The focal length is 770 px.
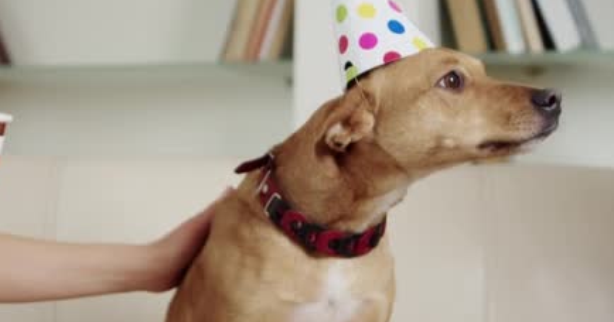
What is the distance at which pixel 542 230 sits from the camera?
50.9 inches

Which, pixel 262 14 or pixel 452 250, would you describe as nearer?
pixel 452 250

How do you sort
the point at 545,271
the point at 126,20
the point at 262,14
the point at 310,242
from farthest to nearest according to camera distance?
the point at 126,20
the point at 262,14
the point at 545,271
the point at 310,242

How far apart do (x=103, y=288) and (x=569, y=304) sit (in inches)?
29.2

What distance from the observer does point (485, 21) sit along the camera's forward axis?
150cm

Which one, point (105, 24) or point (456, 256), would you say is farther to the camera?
point (105, 24)

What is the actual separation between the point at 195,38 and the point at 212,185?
584 millimetres

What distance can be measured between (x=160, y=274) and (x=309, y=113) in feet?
2.04

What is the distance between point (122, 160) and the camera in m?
1.44

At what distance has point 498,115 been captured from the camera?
0.84m

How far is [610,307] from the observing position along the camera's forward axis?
1235 mm

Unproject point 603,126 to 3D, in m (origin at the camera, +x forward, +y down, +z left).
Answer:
(1.56, -0.07, -0.58)

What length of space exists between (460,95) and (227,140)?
106cm

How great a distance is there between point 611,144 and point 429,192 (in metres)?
0.46

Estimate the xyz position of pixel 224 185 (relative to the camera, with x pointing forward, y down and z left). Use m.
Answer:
(1.40, 0.05, 0.15)

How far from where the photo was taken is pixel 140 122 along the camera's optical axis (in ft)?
6.40

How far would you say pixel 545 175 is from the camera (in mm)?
1320

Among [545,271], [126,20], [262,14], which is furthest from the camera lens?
[126,20]

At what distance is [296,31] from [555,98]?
0.79 metres

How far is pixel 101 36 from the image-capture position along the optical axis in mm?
1958

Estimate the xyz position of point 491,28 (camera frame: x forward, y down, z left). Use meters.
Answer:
(1.47, -0.25, -0.35)

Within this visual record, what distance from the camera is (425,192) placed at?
1335 millimetres

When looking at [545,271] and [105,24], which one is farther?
[105,24]
